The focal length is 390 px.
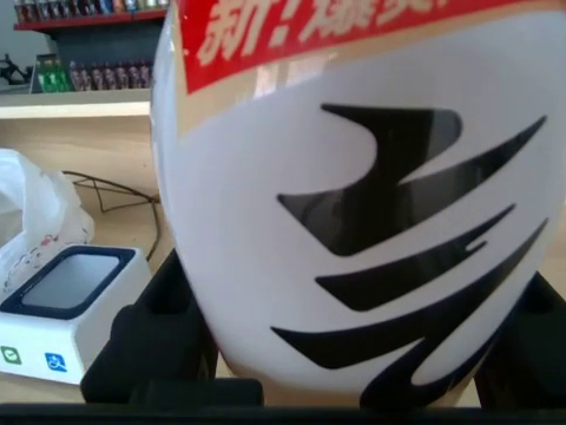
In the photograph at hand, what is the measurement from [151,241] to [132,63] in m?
1.815

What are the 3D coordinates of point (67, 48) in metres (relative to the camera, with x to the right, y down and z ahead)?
(-1.152, -0.879, 2.146)

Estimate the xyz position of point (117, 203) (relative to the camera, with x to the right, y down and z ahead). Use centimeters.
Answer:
(-28.5, -1.5, 68.9)

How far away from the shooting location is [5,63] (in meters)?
2.908

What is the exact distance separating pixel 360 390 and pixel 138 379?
40 mm

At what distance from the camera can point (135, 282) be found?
1.232ft

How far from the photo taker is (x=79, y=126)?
75.8 centimetres

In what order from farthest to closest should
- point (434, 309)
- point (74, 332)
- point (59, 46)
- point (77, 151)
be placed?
point (59, 46), point (77, 151), point (74, 332), point (434, 309)

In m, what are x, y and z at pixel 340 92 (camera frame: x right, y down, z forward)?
(0.007, -0.015, 0.049)

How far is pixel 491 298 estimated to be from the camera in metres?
0.063

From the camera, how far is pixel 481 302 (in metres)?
0.063

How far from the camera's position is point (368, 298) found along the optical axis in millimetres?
60

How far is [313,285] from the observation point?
0.197 feet

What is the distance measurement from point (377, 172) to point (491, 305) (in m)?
0.033

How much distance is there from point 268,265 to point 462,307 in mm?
33

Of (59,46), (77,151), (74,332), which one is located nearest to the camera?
(74,332)

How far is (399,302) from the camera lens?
0.198 ft

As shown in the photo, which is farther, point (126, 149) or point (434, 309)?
point (126, 149)

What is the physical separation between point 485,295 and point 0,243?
2.232 ft

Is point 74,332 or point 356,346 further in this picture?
point 74,332

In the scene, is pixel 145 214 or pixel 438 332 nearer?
pixel 438 332

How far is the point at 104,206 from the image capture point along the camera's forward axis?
0.689 m
